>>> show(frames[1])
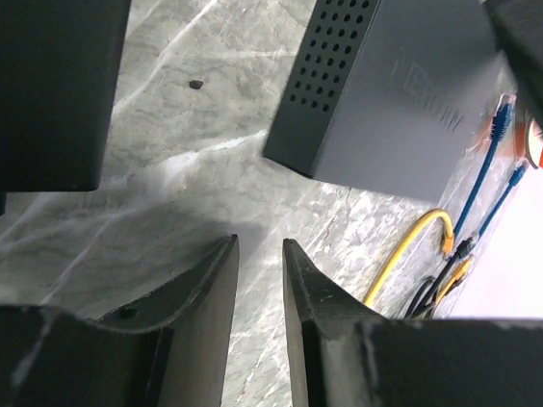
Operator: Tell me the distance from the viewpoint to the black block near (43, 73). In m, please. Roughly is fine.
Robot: 0.05
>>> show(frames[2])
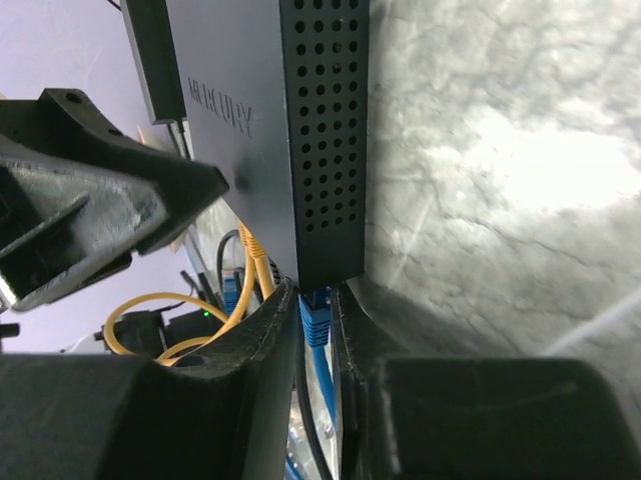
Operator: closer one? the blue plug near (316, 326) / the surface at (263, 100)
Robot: surface at (263, 100)
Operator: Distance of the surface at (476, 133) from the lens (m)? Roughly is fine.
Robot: 0.08
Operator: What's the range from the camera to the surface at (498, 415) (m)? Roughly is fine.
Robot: 0.03
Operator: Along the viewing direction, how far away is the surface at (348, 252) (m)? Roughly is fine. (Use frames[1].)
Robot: 0.24
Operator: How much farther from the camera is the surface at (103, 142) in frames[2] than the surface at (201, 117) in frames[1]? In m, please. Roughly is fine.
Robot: 0.08
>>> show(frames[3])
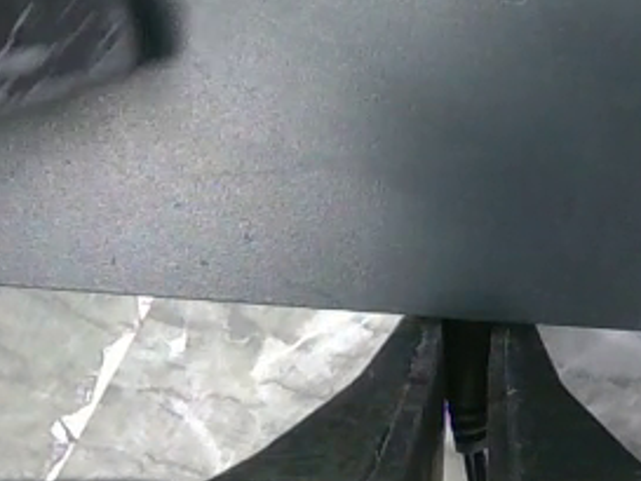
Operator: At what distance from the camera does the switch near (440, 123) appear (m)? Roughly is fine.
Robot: 0.12
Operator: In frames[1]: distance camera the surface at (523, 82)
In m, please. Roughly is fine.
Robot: 0.22
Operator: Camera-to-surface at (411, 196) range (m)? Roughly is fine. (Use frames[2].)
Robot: 0.11
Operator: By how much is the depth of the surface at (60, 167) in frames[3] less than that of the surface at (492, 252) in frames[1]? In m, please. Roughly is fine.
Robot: 0.57
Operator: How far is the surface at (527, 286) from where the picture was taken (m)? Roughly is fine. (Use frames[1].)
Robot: 0.66
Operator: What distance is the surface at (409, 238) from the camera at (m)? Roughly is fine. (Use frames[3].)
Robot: 0.13
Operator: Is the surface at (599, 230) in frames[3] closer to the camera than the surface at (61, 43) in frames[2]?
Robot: yes
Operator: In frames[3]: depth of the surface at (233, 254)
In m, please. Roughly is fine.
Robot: 0.13
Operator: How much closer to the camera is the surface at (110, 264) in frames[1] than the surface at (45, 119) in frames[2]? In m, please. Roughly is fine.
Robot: 0.09
